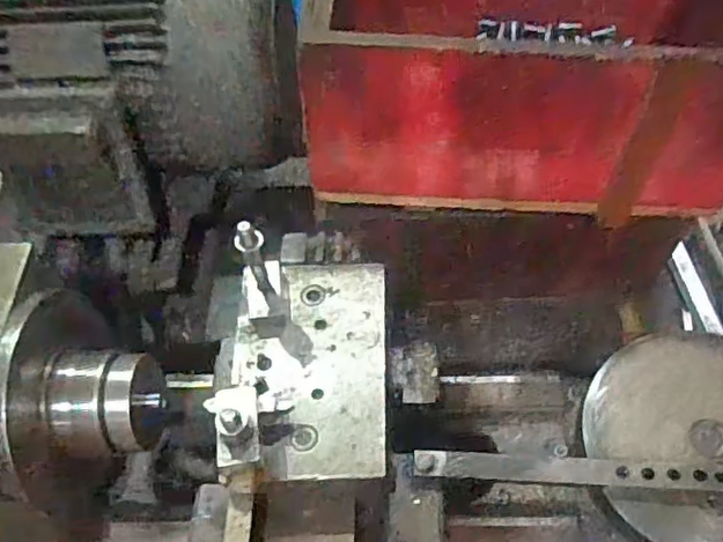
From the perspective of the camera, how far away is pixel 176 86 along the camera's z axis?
0.635 meters

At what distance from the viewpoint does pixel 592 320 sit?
71.4 centimetres

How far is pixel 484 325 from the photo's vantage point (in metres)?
0.738

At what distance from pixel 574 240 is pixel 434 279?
152mm

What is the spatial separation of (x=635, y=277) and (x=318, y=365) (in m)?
0.395

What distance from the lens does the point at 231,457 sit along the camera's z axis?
0.411m

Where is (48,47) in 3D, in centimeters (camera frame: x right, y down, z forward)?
(-27.2, -19.0, 63.4)

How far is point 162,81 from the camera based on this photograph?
0.634 meters

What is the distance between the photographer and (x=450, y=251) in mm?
726

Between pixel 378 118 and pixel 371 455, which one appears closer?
pixel 371 455

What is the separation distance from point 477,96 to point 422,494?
1.000ft

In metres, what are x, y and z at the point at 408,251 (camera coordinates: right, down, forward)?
(0.053, -0.018, 0.723)

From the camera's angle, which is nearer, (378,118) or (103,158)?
(378,118)

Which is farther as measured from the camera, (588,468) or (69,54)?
(69,54)

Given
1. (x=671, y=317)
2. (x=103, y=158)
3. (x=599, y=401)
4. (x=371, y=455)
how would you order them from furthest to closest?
(x=671, y=317) → (x=103, y=158) → (x=599, y=401) → (x=371, y=455)

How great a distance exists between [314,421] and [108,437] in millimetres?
134

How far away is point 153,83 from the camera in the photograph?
0.633m

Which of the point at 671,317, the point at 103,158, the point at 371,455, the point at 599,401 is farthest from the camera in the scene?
the point at 671,317

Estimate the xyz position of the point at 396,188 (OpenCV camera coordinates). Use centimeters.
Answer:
(3.1, -6.7, 58.5)

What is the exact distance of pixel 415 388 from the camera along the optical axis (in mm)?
531

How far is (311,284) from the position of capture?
535mm

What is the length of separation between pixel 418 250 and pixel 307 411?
299 millimetres

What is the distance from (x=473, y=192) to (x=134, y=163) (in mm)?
304
